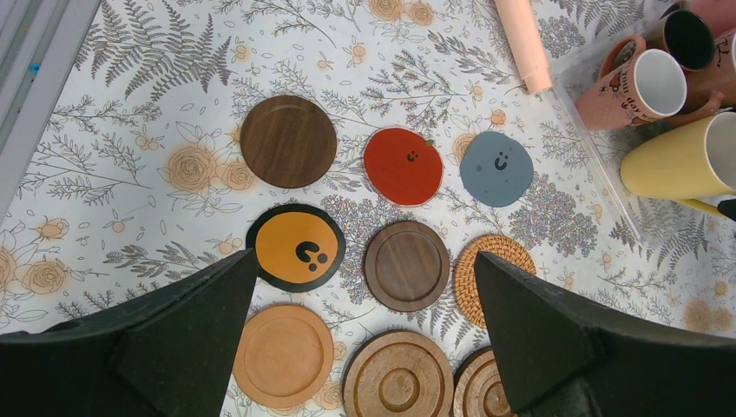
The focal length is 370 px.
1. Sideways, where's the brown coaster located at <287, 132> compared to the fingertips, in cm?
7.6 to the left
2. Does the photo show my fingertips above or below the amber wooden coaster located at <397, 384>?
above
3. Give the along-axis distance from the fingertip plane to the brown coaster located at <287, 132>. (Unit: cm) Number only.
20.3
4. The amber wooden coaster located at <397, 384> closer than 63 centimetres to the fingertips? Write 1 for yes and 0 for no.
1
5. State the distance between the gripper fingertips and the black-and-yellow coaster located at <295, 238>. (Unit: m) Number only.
0.211
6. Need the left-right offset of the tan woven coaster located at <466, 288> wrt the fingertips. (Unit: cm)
10.1 to the right
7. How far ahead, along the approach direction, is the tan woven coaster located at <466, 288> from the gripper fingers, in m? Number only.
0.105
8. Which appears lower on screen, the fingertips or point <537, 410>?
point <537, 410>
